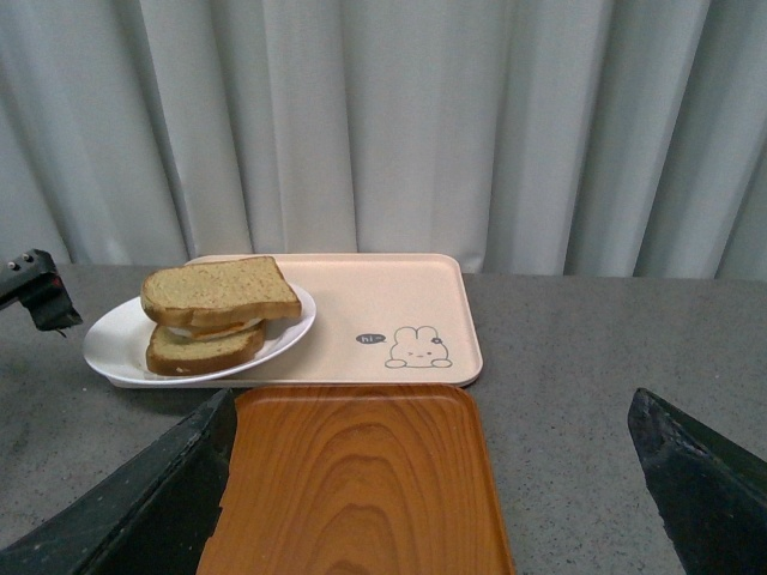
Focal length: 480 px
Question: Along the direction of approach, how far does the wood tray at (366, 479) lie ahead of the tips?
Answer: ~17.1 centimetres

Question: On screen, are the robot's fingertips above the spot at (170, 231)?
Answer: No

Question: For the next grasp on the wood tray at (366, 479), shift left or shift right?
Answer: Left

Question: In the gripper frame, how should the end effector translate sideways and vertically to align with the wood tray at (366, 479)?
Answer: Left: 2.3 centimetres / down: 24.0 centimetres

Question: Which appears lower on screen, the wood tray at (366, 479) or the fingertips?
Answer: The wood tray at (366, 479)

